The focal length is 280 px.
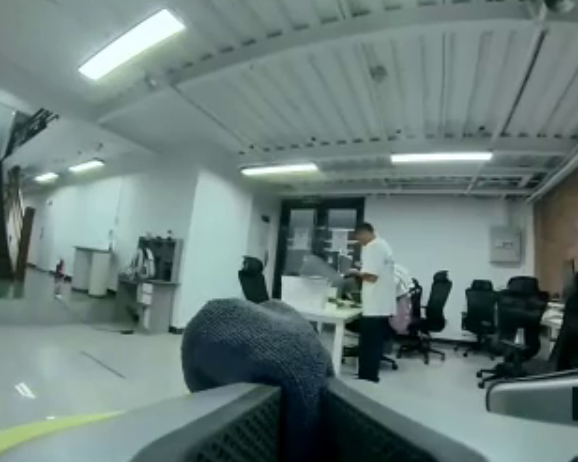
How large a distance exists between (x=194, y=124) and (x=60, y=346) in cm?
314.2

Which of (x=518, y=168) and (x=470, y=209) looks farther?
(x=470, y=209)

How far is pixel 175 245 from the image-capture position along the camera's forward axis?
3.804 m

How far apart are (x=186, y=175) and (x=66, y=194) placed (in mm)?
3087

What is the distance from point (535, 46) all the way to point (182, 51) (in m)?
3.083

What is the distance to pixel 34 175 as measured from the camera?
428.3cm

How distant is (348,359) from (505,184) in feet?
13.129

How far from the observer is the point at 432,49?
2110 millimetres

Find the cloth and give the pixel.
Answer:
(259, 350)

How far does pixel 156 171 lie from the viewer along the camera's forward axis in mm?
4331

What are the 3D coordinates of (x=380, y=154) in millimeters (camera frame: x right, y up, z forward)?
(1252, 1061, 3778)

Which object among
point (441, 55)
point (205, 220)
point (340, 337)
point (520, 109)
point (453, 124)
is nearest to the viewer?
point (340, 337)

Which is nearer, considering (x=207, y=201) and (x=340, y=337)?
(x=340, y=337)

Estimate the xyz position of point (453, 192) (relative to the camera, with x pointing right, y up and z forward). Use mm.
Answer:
(2866, 693, 4552)

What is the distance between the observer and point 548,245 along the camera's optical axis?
11.492 ft

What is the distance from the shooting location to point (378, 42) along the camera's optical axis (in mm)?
2153

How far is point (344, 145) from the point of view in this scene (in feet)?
13.145

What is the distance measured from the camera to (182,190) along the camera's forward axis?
4.060 m
